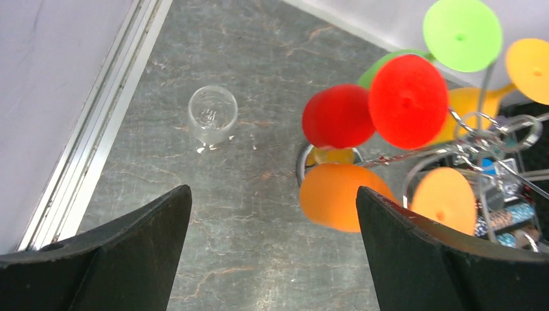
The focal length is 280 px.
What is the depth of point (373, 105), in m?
0.22
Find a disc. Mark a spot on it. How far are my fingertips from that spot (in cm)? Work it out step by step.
Where the fingertips would meet: at (275, 191), depth ≈ 14.9 cm
Disc: at (462, 27), depth ≈ 26.0 cm
Forward = object depth − fingertip depth = 26.0 − 14.9 = 11.1 cm
Right of the fingertips ≈ 17.4 cm
Down from the fingertips ≈ -14.0 cm
Distance = √(forward² + right² + down²) = √(11.1² + 17.4² + (-14.0)²) = 24.9 cm
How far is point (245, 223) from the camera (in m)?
0.51
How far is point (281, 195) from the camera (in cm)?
53.4
